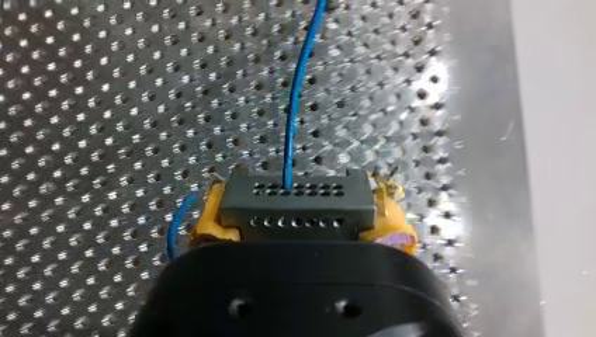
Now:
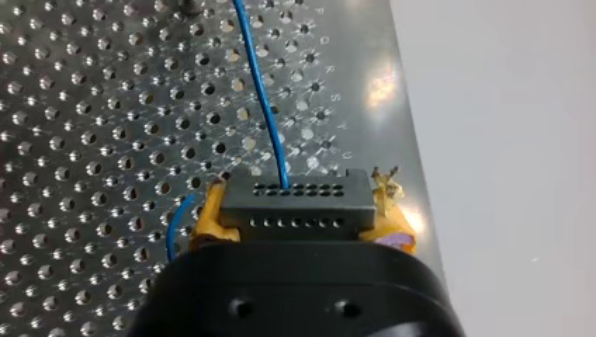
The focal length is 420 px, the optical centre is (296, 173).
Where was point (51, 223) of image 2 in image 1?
[193, 186]
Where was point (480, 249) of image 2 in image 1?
[575, 240]
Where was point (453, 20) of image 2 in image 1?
[564, 26]
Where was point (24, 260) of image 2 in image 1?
[169, 216]
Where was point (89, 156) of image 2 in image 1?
[229, 131]
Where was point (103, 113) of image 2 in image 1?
[243, 94]
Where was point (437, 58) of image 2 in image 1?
[547, 60]
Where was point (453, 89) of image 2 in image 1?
[560, 90]
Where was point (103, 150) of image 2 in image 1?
[241, 127]
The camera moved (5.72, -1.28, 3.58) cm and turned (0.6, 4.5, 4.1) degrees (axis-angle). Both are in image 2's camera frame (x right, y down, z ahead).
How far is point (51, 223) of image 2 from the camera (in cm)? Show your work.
In image 1: (193, 186)
Lens distortion: small
Corrected for the turn = (193, 186) rotated by (-0.6, -4.5, -4.1) degrees = (159, 199)
Disparity in x = 159 - 51 = 108 px
Pixels from centre = 159 - 296 = -137 px
Depth = (focal length * move right - pixels from centre * move ahead) / disparity = (420 * 5.72 - (-137) * 3.58) / 108 = (2402.4 - (-490.46)) / 108 = 2892.86 / 108 = 26.8 cm
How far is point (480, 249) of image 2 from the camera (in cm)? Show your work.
In image 1: (575, 240)
Lens distortion: small
Corrected for the turn = (575, 240) rotated by (-0.6, -4.5, -4.1) degrees = (534, 223)
Disparity in x = 534 - 480 = 54 px
Pixels from centre = 534 - 296 = 238 px
Depth = (focal length * move right - pixels from centre * move ahead) / disparity = (420 * 5.72 - 238 * 3.58) / 54 = (2402.4 - 852.04) / 54 = 1550.36 / 54 = 28.7 cm
